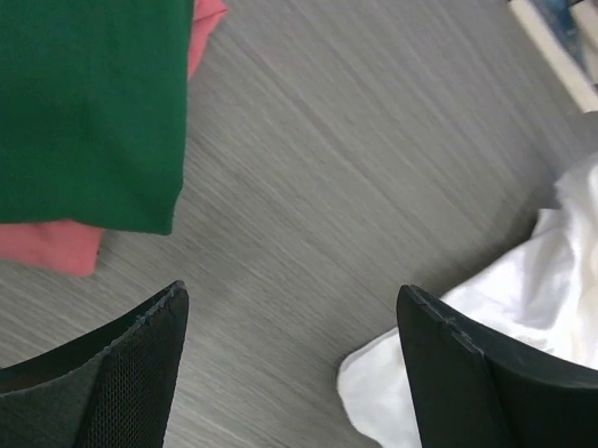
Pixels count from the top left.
- camera to the green t-shirt at (54, 81) longer than camera to the pink t-shirt at (42, 241)? (yes/no)
- no
- Say whether the spot at (38, 308) sits closer to the lens than the spot at (279, 374) does. (yes/no)
- yes
- From where this photo was taken, how far away is the spot at (146, 73)?
- 18.5 cm
- which one closer to camera, the spot at (297, 348) or the spot at (165, 389)?
- the spot at (165, 389)
- Please report the distance between the lens and the spot at (218, 84).
- 27.9 cm
